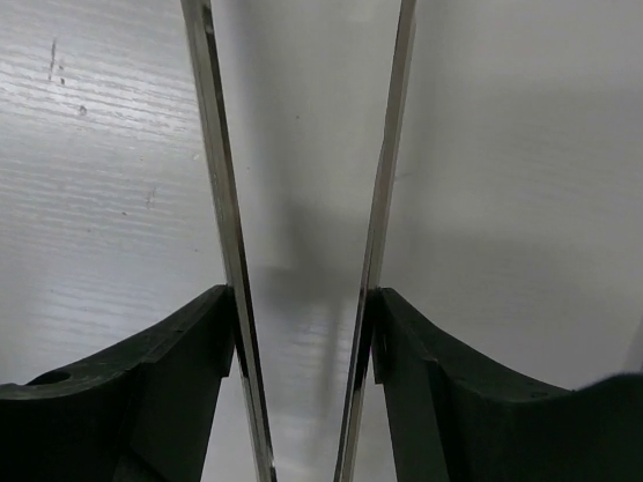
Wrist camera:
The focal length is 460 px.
Given the spot at pixel column 350, row 65 and the spot at pixel column 419, row 334, the farther one from the lens is the spot at pixel column 350, row 65.
The depth of the spot at pixel column 6, row 27 is 0.146 m.
From the lens, the spot at pixel column 266, row 32 is about 0.149 m away.
